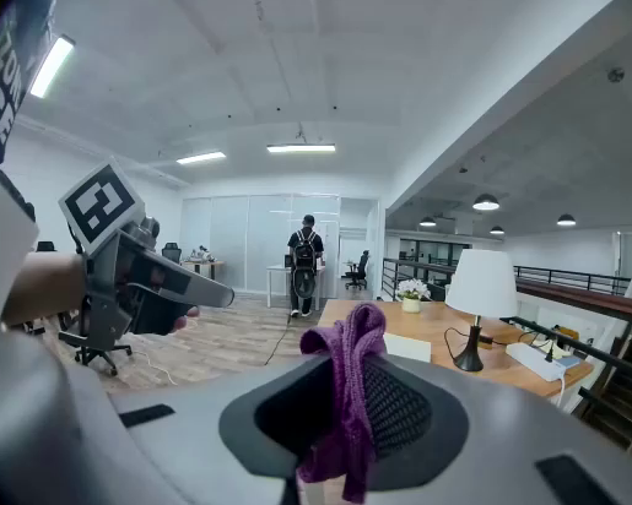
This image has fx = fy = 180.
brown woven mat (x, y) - Can't see any brown woven mat.
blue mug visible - No.
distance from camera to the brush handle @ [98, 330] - No brush handle in this image.
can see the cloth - Yes.
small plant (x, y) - [411, 291]
